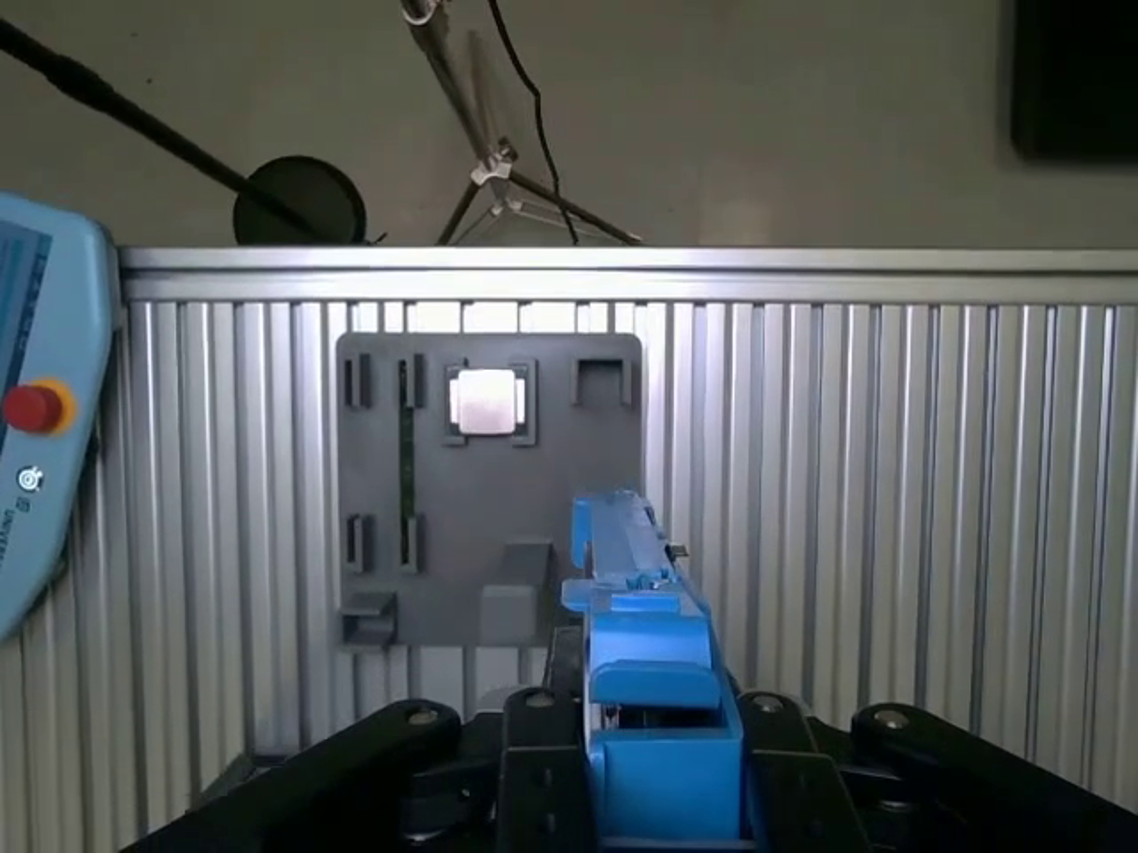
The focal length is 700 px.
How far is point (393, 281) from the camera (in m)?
0.48
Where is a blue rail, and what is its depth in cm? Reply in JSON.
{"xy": [626, 596], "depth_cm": 11.5}
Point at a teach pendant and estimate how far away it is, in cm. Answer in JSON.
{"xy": [36, 416], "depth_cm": 42.7}
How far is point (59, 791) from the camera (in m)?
0.50
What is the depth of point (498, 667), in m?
0.49
